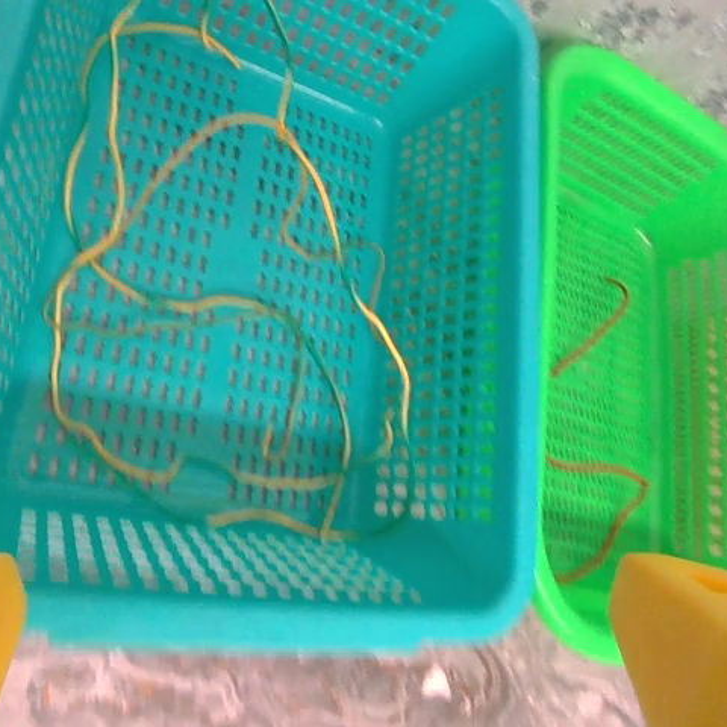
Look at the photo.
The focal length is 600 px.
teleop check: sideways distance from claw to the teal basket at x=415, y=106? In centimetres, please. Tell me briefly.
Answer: Around 6.6 centimeters to the right.
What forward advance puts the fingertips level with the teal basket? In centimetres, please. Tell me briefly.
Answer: Roughly 35.8 centimeters ahead of the tips.
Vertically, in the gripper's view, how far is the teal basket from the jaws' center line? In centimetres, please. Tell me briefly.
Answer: Go 5.7 centimeters up.
